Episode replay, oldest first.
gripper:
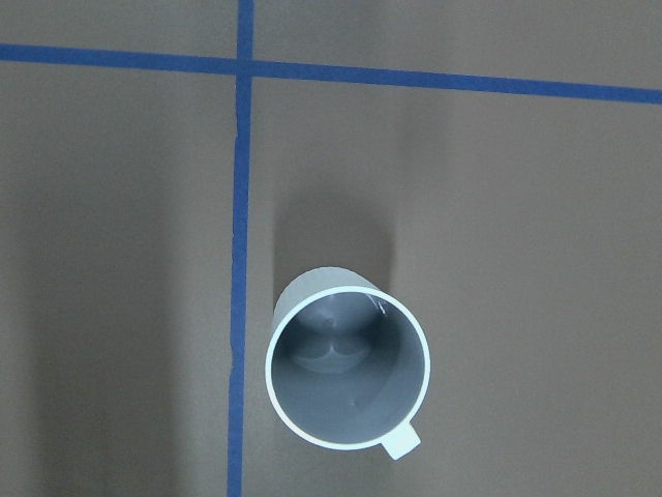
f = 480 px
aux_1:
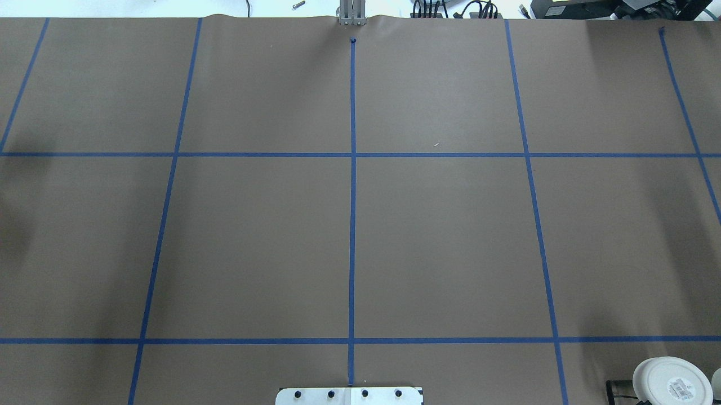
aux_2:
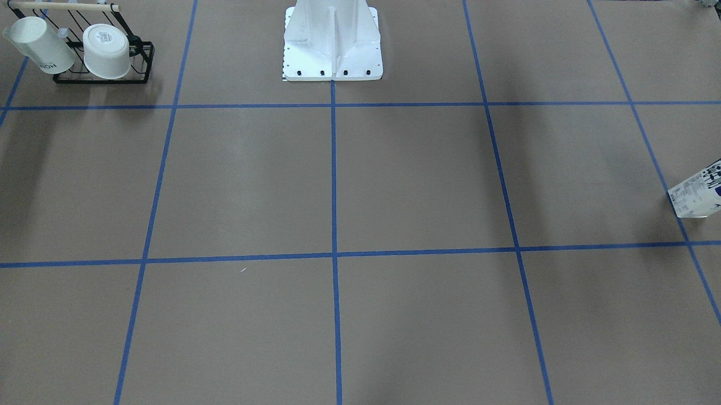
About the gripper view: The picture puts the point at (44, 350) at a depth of 12.2 inches.
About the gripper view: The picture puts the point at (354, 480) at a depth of 13.5 inches.
